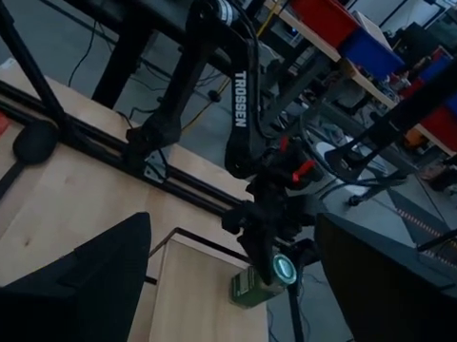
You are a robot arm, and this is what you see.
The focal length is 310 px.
Operator: Measure the gap from the fingertips to the lid at (284, 267). Give it in centimetres.
Robot: The distance separating the lid at (284, 267) from the fingertips is 36.1 cm.
Operator: Which direction along each gripper axis, and how far, to get the fingertips on the green-lidded jar at (252, 293)? Give it in centimetres.
Robot: Using the gripper's own axes, the move from the fingertips to the green-lidded jar at (252, 293) is 5.9 cm to the right, 26.7 cm down and 26.4 cm forward.
